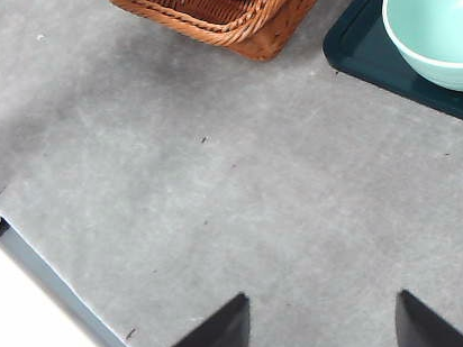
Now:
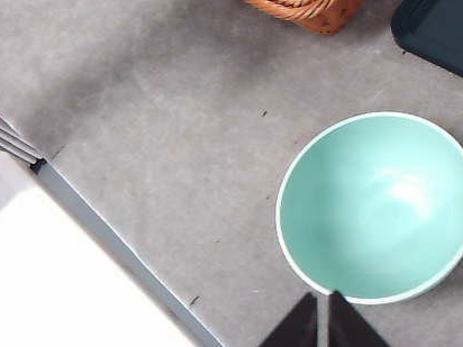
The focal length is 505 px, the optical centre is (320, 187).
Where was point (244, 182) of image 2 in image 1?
[182, 209]
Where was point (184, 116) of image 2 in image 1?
[125, 148]
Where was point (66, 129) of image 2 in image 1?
[8, 170]
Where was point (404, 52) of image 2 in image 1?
[336, 72]
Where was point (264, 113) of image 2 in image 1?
[203, 140]
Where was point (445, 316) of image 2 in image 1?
[382, 329]
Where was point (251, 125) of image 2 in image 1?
[190, 152]
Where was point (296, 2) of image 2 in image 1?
[223, 27]
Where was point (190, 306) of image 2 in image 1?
[126, 339]
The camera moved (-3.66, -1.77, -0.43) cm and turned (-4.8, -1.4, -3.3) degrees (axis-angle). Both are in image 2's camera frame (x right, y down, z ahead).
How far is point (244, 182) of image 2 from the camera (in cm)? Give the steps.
In image 1: (182, 209)
Lens distortion: small
Without the rotation = (182, 209) rotated by (4.8, 1.4, 3.3) degrees = (195, 159)
Disparity in x = 195 - 244 = -49 px
Pixels from centre = 195 - 320 = -125 px
Depth = (focal length · move right - pixels from centre · move ahead) / disparity = (505 · (-3.66) - (-125) · (-0.43)) / (-49) = (-1848.3 - 53.75) / (-49) = -1902.05 / (-49) = 38.8 cm
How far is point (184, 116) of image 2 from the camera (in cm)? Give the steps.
In image 1: (125, 148)
Lens distortion: small
Without the rotation = (125, 148) rotated by (4.8, 1.4, 3.3) degrees = (141, 95)
Disparity in x = 141 - 184 = -43 px
Pixels from centre = 141 - 320 = -179 px
Depth = (focal length · move right - pixels from centre · move ahead) / disparity = (505 · (-3.66) - (-179) · (-0.43)) / (-43) = (-1848.3 - 76.97) / (-43) = -1925.27 / (-43) = 44.8 cm
